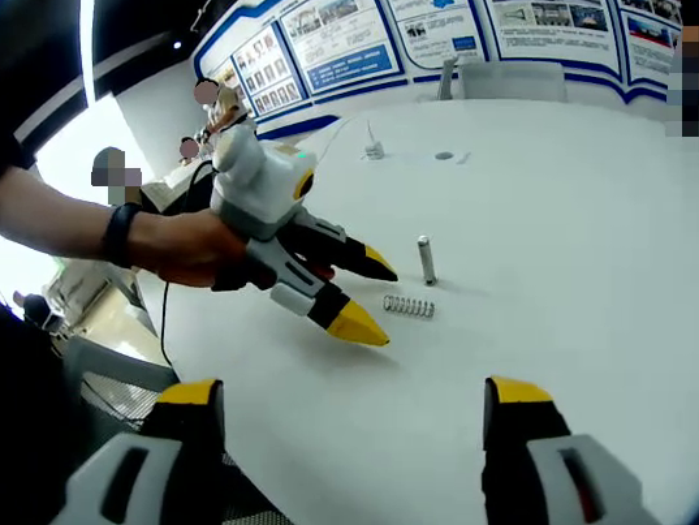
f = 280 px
pixel column 244, row 52 camera distance = 262.7 centimeters
the spring at column 409, row 305 observed depth = 26.7 centimeters
the pin at column 428, row 259 compared to pixel column 237, row 147, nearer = pixel column 237, row 147
camera depth of pixel column 272, row 97 = 297.8 centimeters
